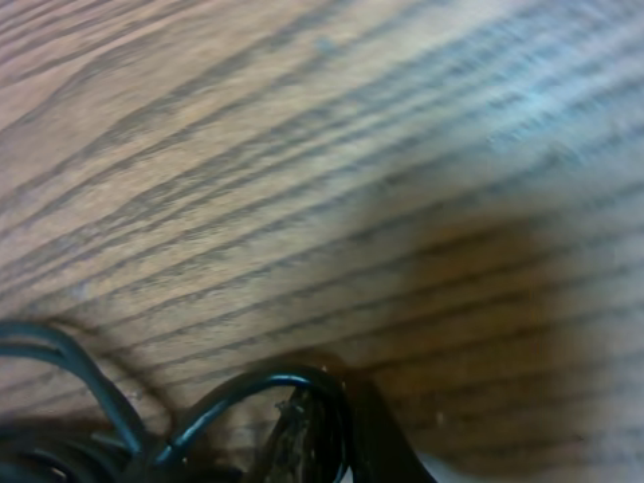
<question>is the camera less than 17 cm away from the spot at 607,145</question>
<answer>yes</answer>
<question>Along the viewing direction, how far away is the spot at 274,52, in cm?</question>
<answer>about 10.4 cm</answer>
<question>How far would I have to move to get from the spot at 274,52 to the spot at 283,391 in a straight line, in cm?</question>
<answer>about 8.2 cm</answer>
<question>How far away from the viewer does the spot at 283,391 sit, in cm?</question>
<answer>about 10.7 cm</answer>
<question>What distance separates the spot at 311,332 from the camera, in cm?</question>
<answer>about 10.4 cm</answer>
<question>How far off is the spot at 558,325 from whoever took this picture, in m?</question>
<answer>about 0.087 m</answer>
